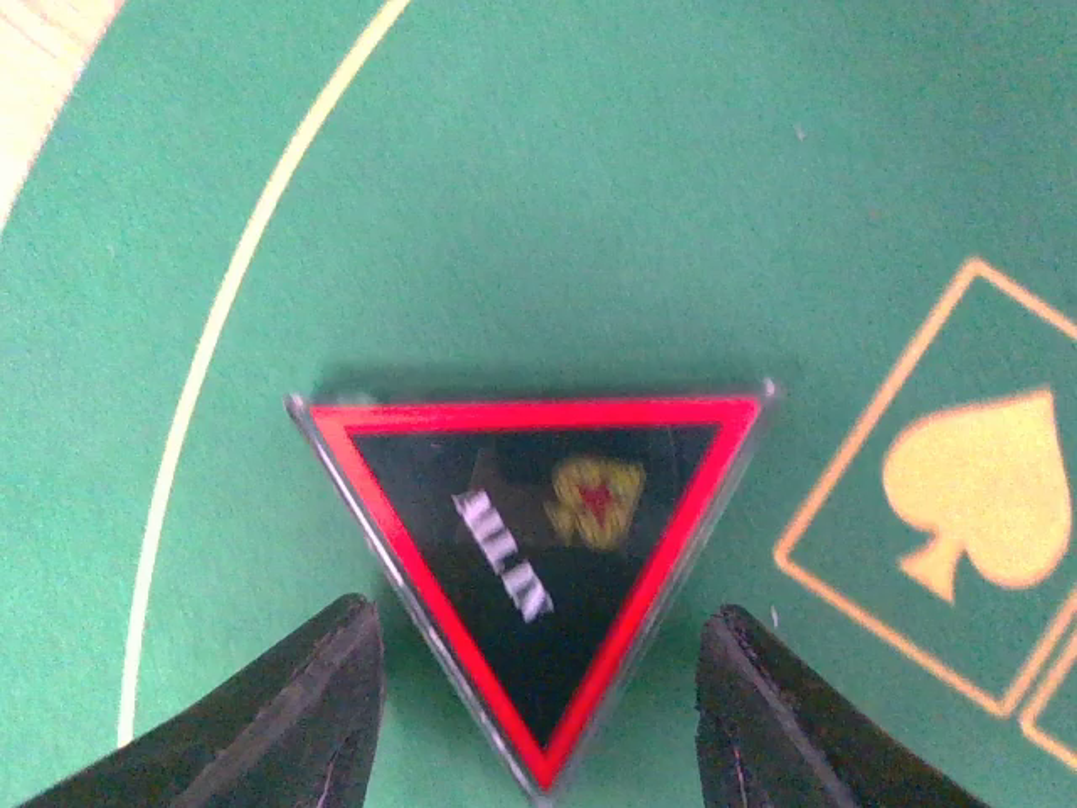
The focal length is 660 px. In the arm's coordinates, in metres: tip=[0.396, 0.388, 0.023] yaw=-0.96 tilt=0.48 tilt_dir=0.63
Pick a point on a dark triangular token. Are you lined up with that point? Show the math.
Dark triangular token: at (530, 539)
Going straight down, the gripper lands at: (546, 636)
Error right in the image ≈ -0.002 m
Error up in the image ≈ 0.015 m
Image right, in the arm's axes = (cos(yaw), sin(yaw)) = (cos(-0.96), sin(-0.96)) = (0.574, -0.819)
Image up, in the arm's axes = (-sin(yaw), cos(yaw)) = (0.819, 0.574)
Move = error right × image right + error up × image up = -0.002 × (0.574, -0.819) + 0.015 × (0.819, 0.574) = (0.011, 0.010) m
Goal = tip + move = (0.396, 0.388) + (0.011, 0.010) = (0.407, 0.398) m
Length of the move = √(0.011² + 0.010²) = 0.015 m
Lined up (within 0.02 m)? 0.015 < 0.02, so yes
